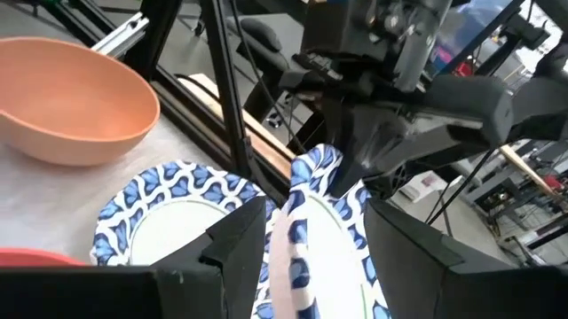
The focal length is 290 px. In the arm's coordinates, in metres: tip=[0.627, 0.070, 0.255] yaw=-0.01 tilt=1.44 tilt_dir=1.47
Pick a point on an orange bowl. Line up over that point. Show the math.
Orange bowl: pixel (80, 105)
Where the gripper would land: (282, 243)
Gap right in the image ≈ -0.183 m
Gap up in the image ≈ 0.230 m
Image right, in the arm's axes = (cos(yaw), sin(yaw)) = (cos(-0.01), sin(-0.01)) = (1.000, -0.010)
Image up, in the arm's axes = (-sin(yaw), cos(yaw)) = (0.010, 1.000)
Move = gap right × image right + gap up × image up = -0.183 × (1.000, -0.010) + 0.230 × (0.010, 1.000) = (-0.181, 0.232) m
New position = tip + move = (0.627, 0.070) + (-0.181, 0.232) = (0.446, 0.302) m
Length of the move = √((-0.181)² + 0.232²) = 0.294 m
Lined up before the move (within 0.02 m)? 0.294 ≥ 0.02, so no
